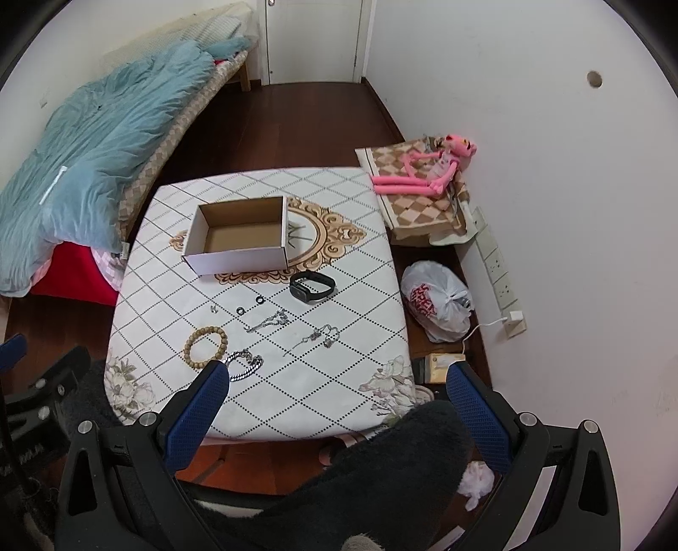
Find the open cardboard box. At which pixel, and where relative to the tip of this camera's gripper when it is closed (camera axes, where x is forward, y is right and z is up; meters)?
(240,235), offset (0.357, -0.193, 0.140)

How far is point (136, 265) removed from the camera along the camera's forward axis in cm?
44.4

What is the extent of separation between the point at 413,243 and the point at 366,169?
1.126 feet

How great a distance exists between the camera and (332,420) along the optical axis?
13.90 inches

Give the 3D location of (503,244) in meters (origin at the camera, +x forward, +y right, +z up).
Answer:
(0.667, 0.503, 0.132)

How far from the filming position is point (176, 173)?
120.6 centimetres

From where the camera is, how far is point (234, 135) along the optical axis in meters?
1.392

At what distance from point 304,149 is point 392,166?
63.7 cm

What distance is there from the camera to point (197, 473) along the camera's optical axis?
601 millimetres

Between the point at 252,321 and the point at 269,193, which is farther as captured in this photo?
the point at 269,193

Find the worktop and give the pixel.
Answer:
[297,399]

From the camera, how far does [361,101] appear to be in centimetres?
171.6

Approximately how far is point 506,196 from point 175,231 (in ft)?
2.885

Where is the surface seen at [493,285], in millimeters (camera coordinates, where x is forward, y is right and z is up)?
(733, 500, 8)

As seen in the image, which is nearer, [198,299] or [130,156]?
[198,299]

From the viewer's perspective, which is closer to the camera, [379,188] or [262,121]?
[379,188]

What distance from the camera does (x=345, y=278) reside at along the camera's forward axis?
1.516ft

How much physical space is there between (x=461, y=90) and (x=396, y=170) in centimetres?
43.8

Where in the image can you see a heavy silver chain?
(245, 365)

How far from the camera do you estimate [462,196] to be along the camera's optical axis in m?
0.820

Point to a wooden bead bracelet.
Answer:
(206,344)

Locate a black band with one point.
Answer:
(312, 287)
